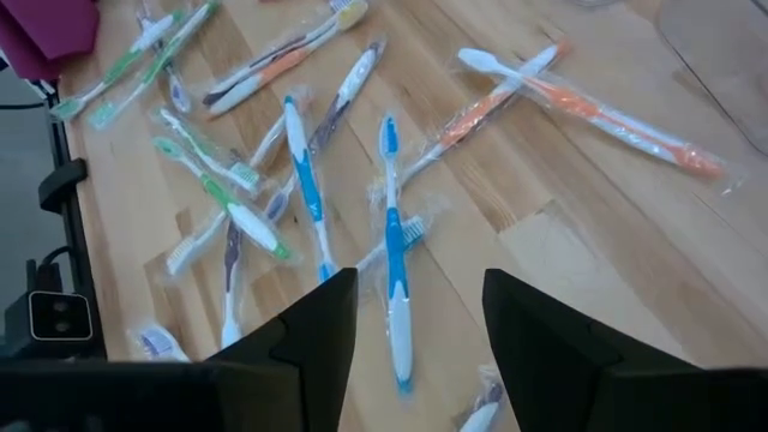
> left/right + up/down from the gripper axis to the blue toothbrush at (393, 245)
left by 0.5 centimetres, down by 5.3 centimetres
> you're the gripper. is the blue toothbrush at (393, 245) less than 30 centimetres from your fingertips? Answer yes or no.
yes
